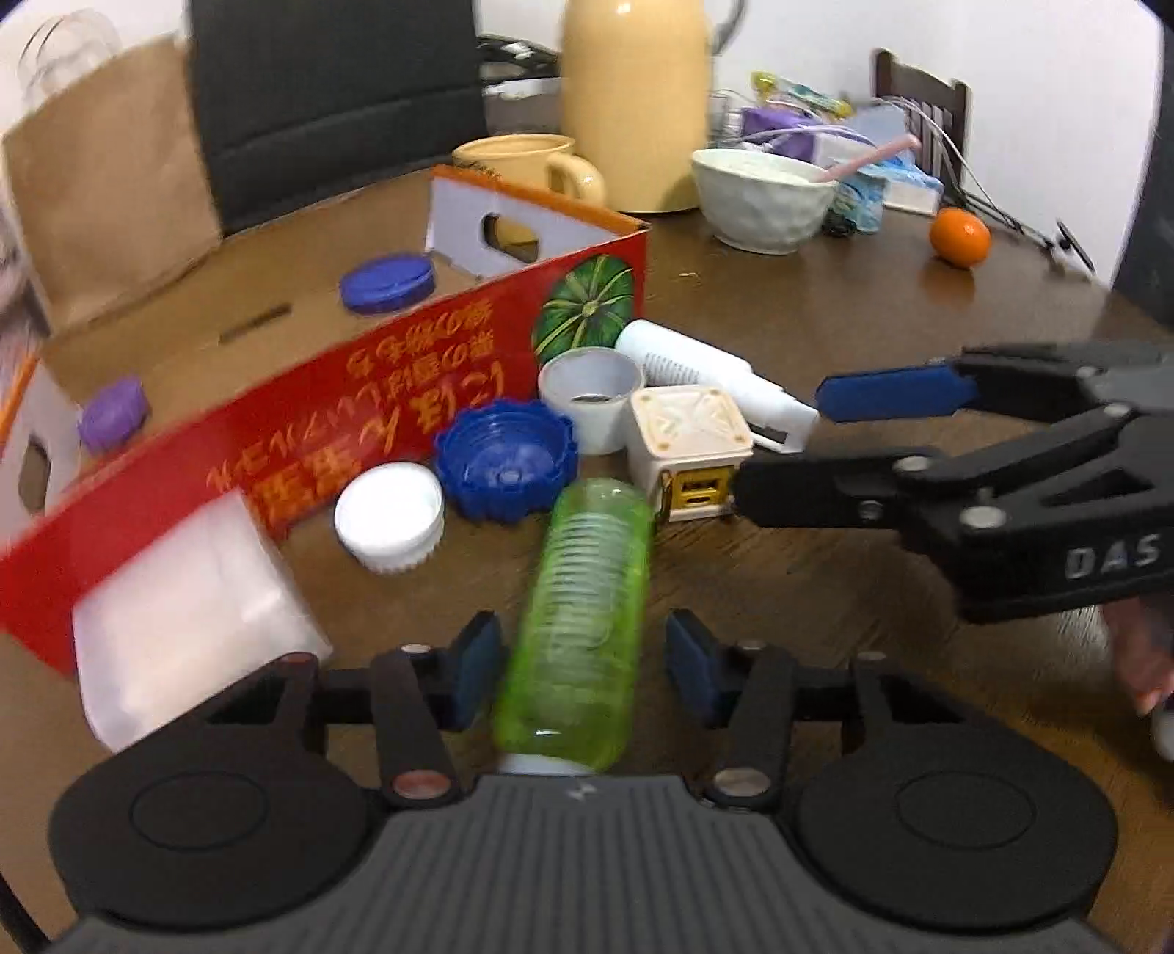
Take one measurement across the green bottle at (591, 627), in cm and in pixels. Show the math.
Physical size ≈ 3.2 cm
Opposite edges: (521, 619), (642, 634)
Apparent size = sqrt((642 - 521)^2 + (634 - 619)^2) = 122 px
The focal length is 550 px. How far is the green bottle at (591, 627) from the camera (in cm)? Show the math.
Depth = focal length * physical size / apparent size = 550 * 3.2 / 122 = 14.4 cm
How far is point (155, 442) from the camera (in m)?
0.135
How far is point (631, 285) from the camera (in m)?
0.242
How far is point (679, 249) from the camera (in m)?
0.386
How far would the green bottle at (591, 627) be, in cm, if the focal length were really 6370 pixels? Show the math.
Depth = focal length * physical size / apparent size = 6370 * 3.2 / 122 = 167.1 cm
